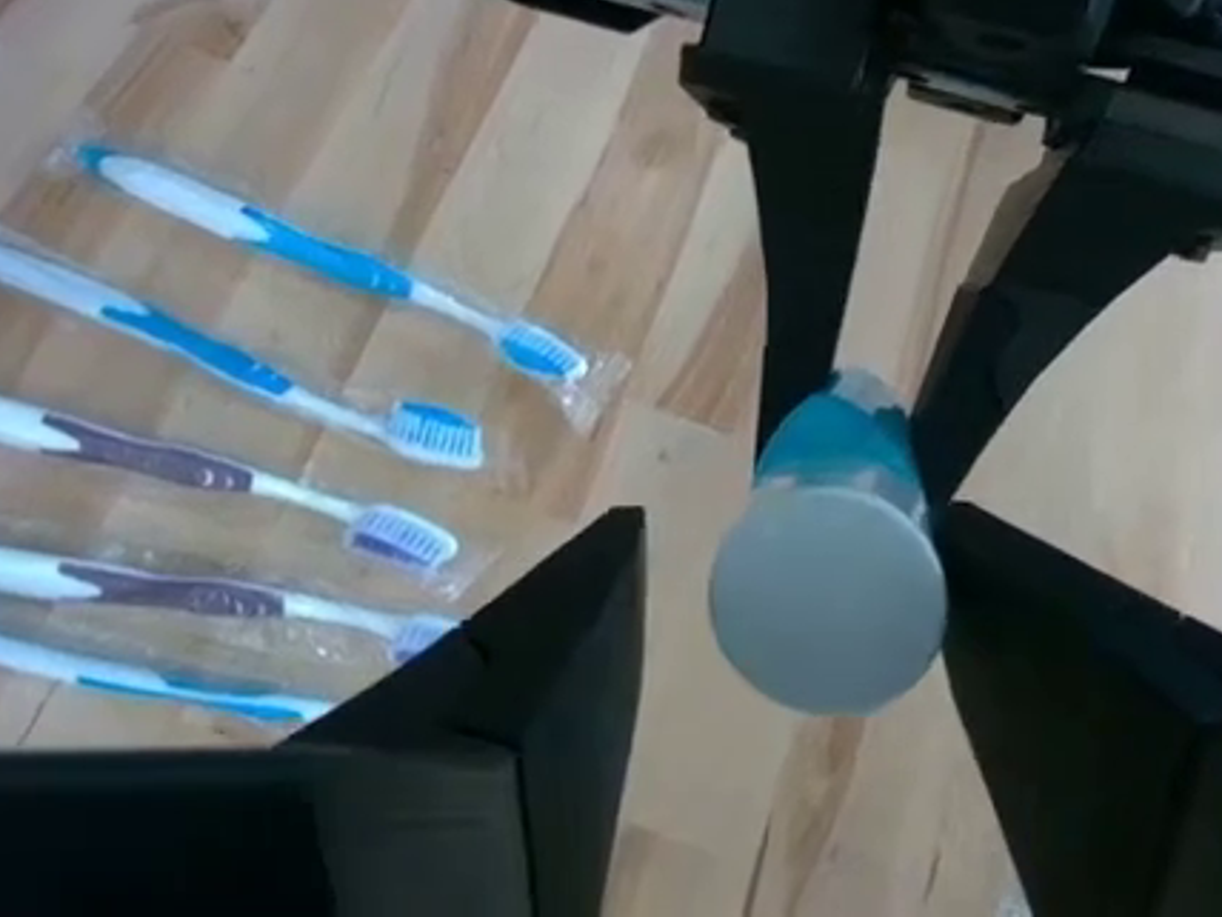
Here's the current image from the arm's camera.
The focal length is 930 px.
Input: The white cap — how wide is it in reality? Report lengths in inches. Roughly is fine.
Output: 1 in
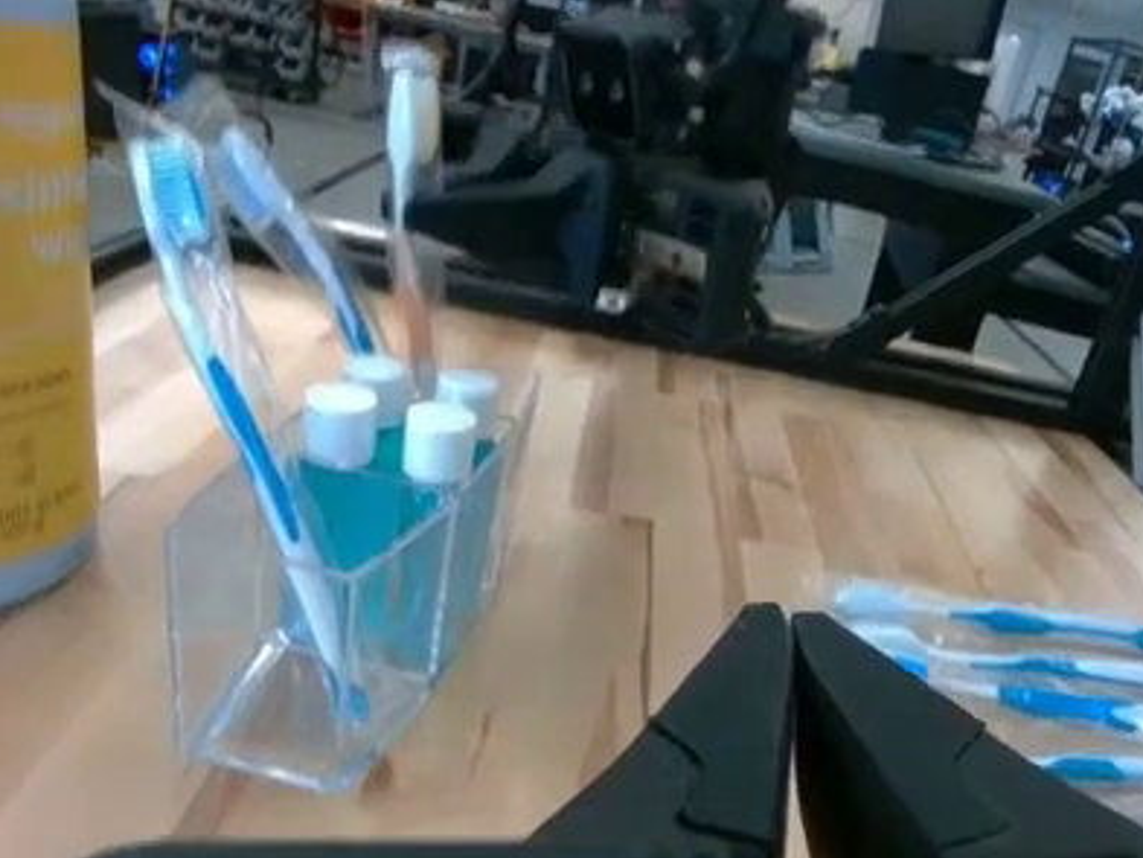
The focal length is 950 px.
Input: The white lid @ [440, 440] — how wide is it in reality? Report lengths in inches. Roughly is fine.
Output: 1 in
